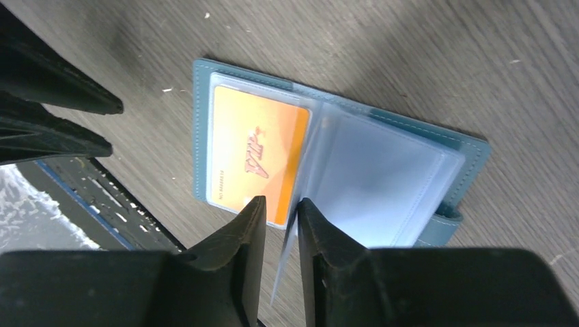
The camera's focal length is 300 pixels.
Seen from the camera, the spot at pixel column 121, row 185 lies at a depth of 0.260 metres.
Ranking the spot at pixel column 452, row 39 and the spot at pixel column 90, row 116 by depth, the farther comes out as the spot at pixel column 90, row 116.
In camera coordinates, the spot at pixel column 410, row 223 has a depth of 0.159 metres.
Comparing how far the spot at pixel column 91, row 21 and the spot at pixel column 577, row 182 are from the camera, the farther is the spot at pixel column 91, row 21.
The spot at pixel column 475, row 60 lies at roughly 0.124 metres from the camera.
